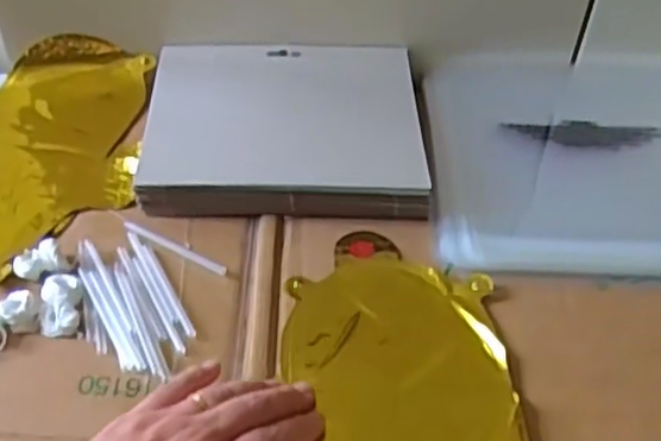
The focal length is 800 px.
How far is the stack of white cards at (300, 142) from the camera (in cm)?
56.3
